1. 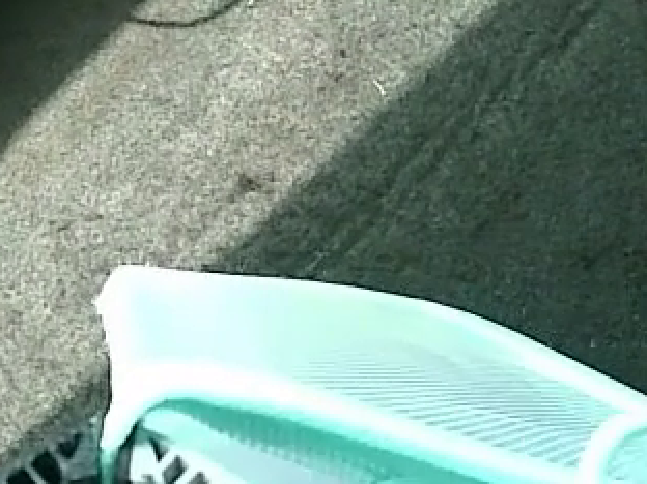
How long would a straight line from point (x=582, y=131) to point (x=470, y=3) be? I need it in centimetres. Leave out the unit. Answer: 6.8
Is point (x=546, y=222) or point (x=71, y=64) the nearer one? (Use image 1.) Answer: point (x=546, y=222)
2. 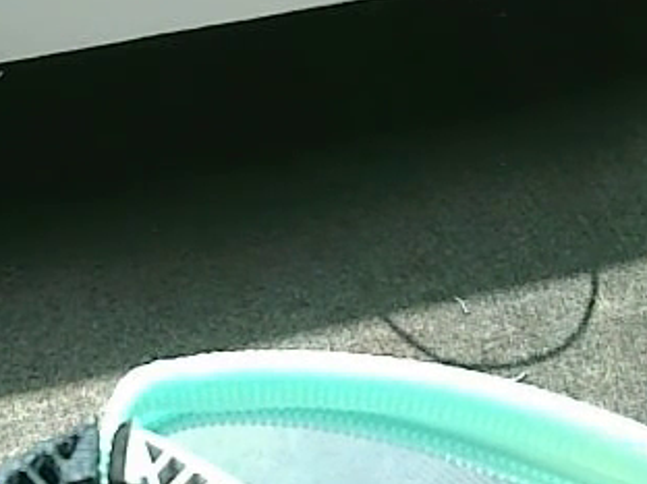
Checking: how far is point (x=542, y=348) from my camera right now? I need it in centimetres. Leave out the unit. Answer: 29.6
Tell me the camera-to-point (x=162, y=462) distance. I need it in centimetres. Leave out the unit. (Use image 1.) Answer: 12.5
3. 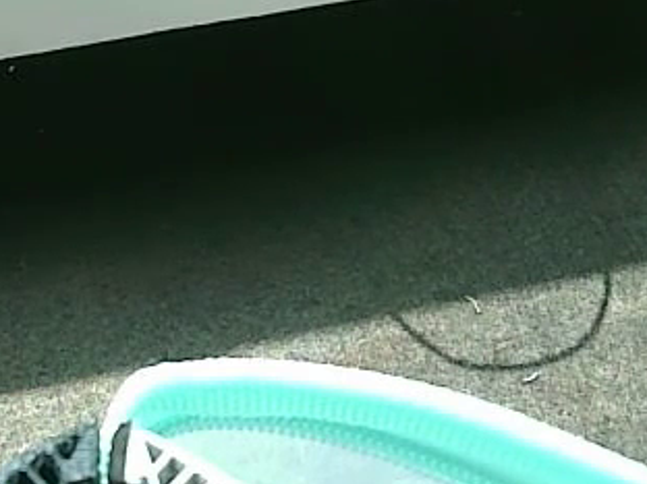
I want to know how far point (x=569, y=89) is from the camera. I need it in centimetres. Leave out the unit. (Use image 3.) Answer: 34.6
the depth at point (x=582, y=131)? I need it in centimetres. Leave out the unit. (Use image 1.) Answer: 36.0
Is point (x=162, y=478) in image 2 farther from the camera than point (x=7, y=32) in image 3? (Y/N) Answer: N
